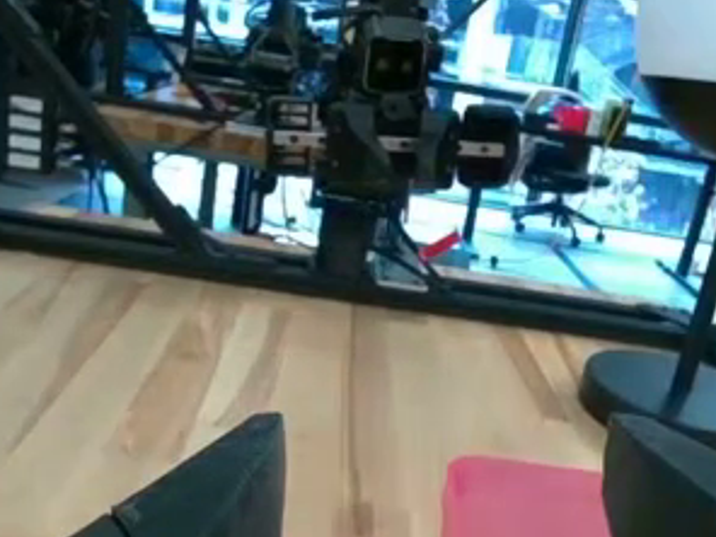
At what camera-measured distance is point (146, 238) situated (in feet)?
2.591

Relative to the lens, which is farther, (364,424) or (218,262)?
(218,262)

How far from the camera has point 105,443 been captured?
45.6cm

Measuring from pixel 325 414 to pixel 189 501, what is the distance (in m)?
0.465

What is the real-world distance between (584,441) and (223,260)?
0.387 m

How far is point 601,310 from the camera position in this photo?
0.825 m

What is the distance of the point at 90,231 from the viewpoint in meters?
0.784

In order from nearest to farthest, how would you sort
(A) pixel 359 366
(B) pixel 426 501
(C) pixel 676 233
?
(B) pixel 426 501
(A) pixel 359 366
(C) pixel 676 233

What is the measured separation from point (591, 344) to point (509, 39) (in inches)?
142.46

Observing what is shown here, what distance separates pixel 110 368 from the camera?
0.553 meters

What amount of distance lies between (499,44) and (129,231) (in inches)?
143.71

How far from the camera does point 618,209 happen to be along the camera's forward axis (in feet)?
15.385

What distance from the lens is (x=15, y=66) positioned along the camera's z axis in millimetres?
769

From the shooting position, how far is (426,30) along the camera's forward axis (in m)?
0.578

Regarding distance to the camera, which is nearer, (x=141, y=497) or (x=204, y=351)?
(x=141, y=497)

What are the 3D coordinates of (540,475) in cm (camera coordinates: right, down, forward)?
(8.7, 9.9, 36.7)

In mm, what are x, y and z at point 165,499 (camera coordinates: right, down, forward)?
(-19, 23, 77)

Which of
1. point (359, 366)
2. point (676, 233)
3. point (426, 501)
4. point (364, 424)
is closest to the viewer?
point (426, 501)

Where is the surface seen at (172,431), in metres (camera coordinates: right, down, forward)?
(-0.113, 0.101, 0.482)

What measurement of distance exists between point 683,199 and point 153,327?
435.1cm

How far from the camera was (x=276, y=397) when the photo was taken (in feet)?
1.802

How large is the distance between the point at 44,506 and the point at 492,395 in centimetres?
34.3
